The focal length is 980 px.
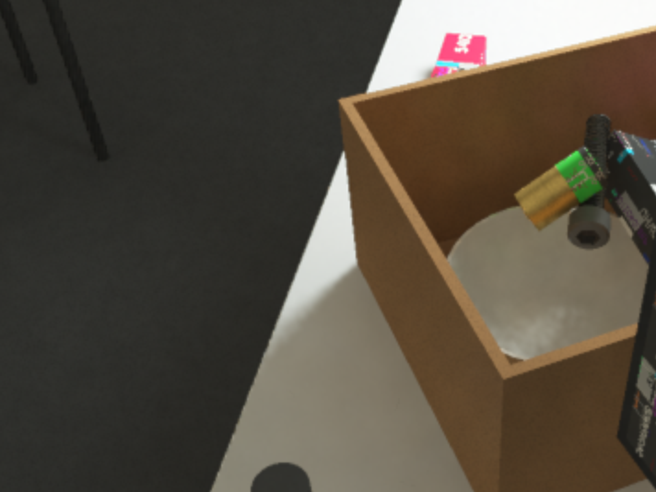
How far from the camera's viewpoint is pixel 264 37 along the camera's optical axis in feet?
8.359

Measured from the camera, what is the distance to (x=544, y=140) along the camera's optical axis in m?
0.840

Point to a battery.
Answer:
(561, 188)

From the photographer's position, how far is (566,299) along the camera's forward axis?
31.78 inches

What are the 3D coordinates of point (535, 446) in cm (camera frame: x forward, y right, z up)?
(60.1, 13.0, -12.6)

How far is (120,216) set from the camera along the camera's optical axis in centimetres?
207.8

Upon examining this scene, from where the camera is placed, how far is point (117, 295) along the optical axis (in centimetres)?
190.7

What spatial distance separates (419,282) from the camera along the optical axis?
2.210 ft

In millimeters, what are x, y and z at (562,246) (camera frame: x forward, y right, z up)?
(818, 199, 1)

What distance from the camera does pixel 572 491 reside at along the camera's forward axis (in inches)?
25.68

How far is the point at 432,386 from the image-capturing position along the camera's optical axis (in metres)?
0.722
